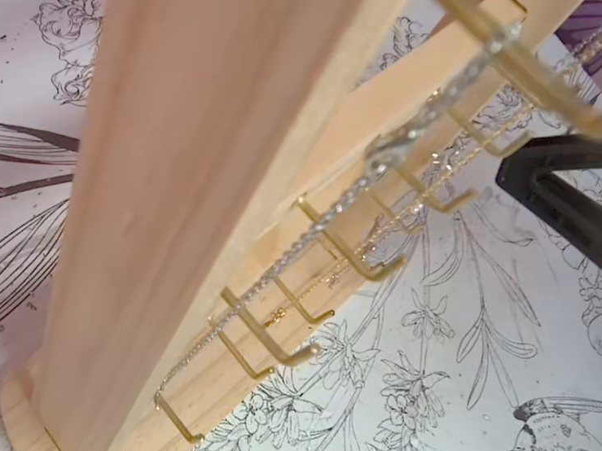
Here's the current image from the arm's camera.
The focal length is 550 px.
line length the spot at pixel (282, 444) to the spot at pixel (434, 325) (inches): 5.7
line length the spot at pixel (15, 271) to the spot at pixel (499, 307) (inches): 13.4
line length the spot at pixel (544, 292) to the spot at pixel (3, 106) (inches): 16.3
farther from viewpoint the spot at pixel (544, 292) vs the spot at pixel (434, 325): spot at pixel (544, 292)
